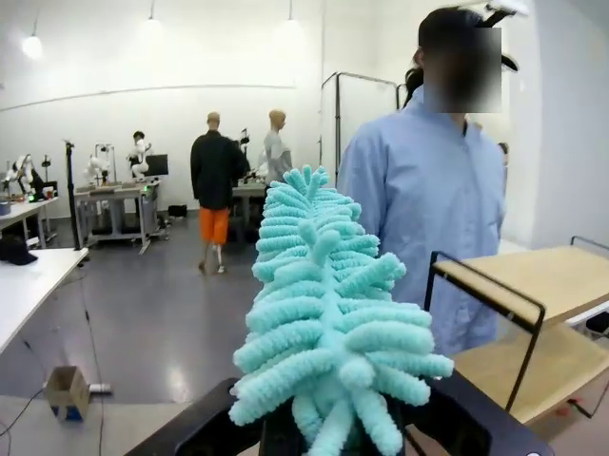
(1) the depth at the point at (535, 209) (m)?
Solution: 1.80
(2) what is distance of the point at (240, 115) to the camera
Measure in m.
Solution: 5.91
(3) which is deeper the point at (182, 64) or the point at (516, 31)
Solution: point at (182, 64)
(4) Compare the depth of the point at (394, 193) and the point at (19, 176); which is closer to the camera?
Solution: point at (394, 193)
